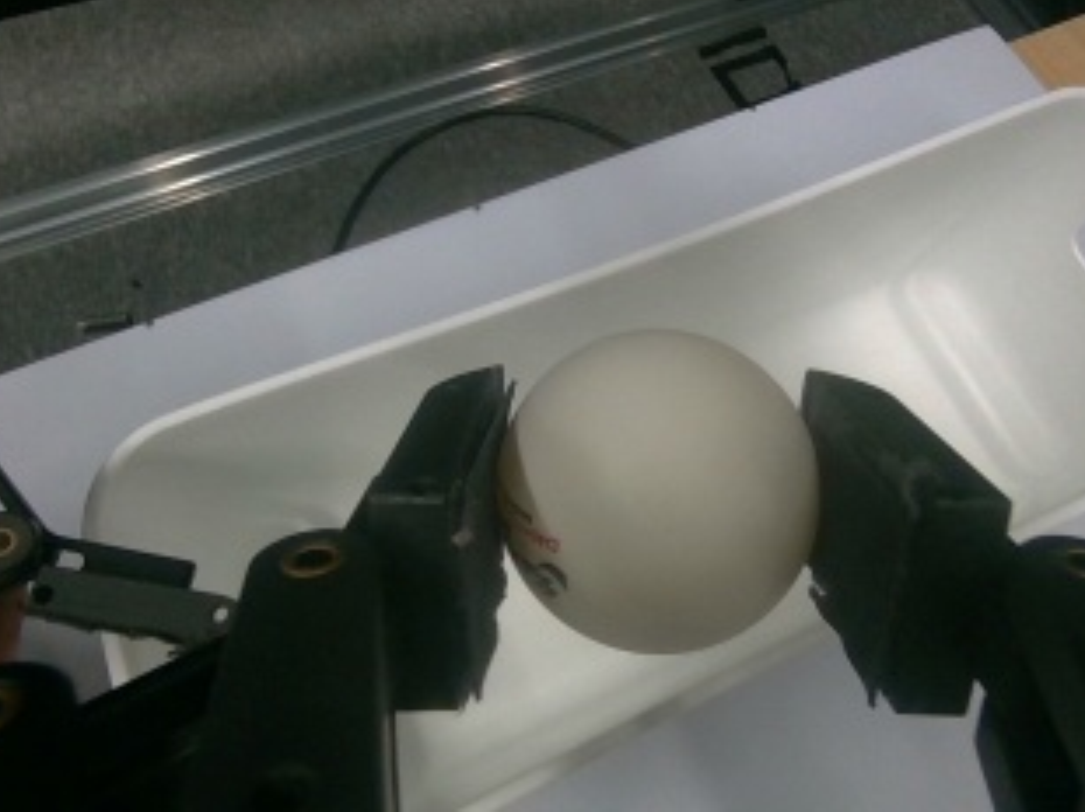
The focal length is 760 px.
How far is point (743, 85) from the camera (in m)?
1.19
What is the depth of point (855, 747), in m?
0.23
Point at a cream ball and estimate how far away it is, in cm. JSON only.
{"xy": [659, 488], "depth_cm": 8.2}
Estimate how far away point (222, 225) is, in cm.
107.4
